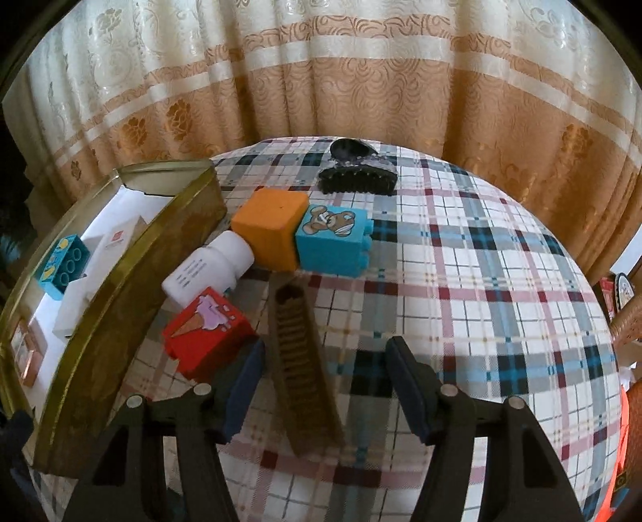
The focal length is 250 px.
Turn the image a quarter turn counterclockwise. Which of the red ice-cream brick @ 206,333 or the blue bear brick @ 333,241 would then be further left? The blue bear brick
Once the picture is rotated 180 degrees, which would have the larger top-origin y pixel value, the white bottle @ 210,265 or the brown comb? The white bottle
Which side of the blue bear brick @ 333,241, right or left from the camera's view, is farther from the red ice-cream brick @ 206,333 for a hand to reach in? Right
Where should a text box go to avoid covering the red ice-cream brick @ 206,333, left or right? Right
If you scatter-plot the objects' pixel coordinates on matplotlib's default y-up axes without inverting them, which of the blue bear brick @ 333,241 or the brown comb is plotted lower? The blue bear brick
